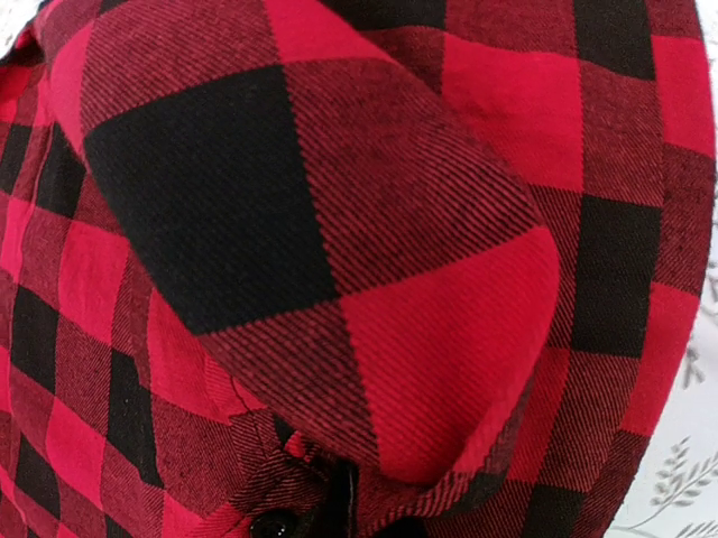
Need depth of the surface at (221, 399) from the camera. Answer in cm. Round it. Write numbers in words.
Ten centimetres.

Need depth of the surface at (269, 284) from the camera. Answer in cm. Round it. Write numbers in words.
Six centimetres.

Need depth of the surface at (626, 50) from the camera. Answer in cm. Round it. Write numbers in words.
Eight centimetres.

